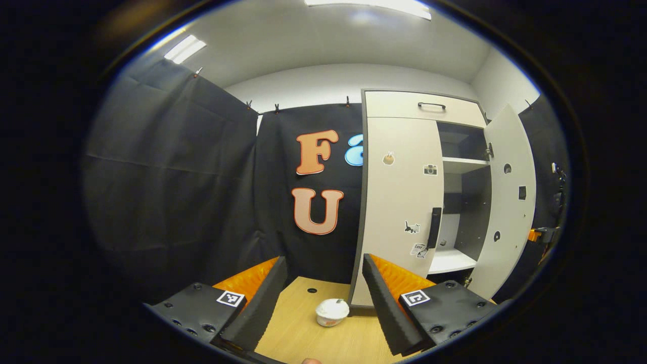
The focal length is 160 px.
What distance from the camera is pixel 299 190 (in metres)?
1.049

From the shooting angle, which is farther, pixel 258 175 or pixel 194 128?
pixel 258 175

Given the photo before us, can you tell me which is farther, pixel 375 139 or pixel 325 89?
pixel 325 89

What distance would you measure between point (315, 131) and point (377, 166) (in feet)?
2.314

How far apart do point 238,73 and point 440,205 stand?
3.593 m

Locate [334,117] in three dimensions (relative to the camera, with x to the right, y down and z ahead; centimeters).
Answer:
(9.1, -53.6, 105.8)

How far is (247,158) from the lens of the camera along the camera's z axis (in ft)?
3.382

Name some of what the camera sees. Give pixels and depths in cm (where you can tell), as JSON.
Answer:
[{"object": "handle", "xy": [431, 105], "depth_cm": 45.6}, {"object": "wooden table", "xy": [303, 338]}, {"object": "shelves", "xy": [449, 260]}, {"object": "small white cup", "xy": [332, 312]}]

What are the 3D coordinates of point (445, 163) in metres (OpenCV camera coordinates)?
(0.471, -0.091, 0.485)

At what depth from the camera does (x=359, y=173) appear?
958mm

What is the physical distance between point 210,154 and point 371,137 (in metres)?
0.801

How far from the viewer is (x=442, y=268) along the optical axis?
1.368 feet

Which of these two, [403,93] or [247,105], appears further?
[247,105]

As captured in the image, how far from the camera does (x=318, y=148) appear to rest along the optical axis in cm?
104.8

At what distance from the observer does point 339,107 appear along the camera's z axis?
1.064 meters

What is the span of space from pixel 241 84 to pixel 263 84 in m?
0.666

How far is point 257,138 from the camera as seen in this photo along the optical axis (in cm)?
113.6

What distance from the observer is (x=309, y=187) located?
1.035 metres
